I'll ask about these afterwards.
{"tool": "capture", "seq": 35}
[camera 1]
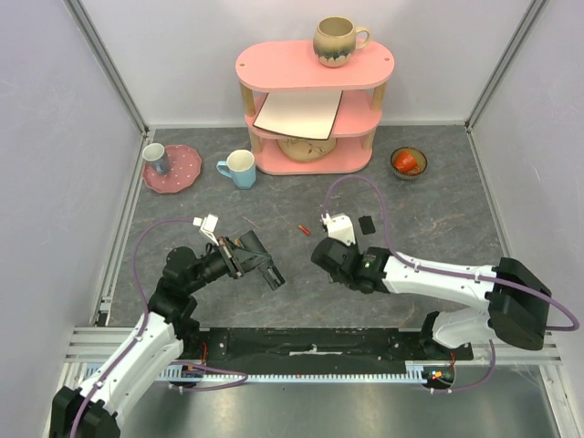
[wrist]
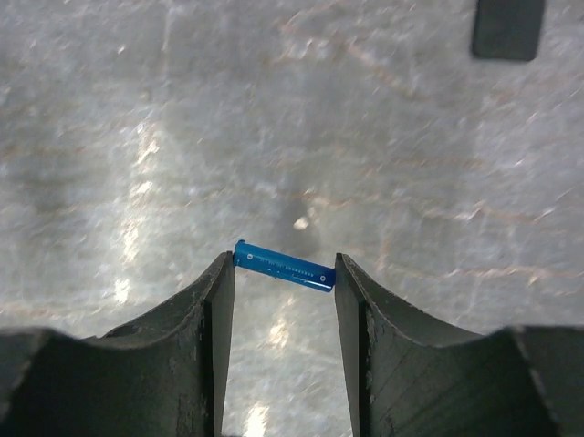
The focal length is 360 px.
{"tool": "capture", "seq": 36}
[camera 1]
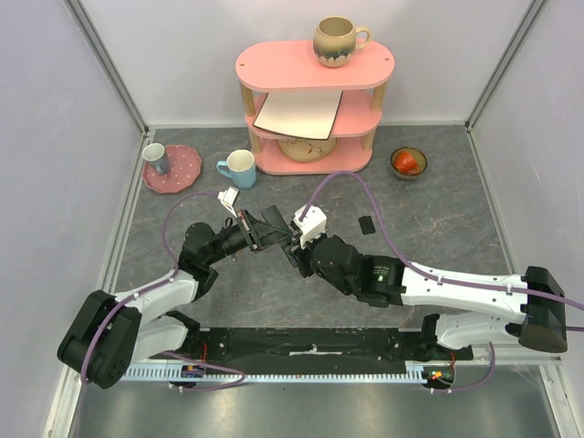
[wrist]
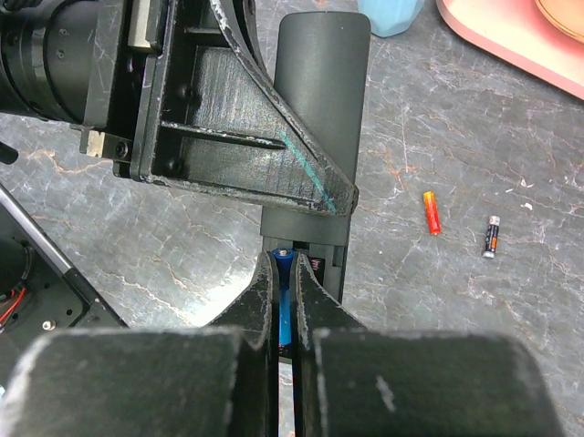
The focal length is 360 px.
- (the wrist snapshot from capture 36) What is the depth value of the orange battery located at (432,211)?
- 13.8 inches
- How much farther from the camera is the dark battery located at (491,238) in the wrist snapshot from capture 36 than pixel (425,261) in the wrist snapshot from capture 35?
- 4.5 inches
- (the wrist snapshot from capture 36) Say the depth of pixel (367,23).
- 5.6 inches
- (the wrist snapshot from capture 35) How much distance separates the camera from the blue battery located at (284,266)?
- 5.7 inches
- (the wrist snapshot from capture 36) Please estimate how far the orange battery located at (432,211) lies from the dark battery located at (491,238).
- 2.3 inches
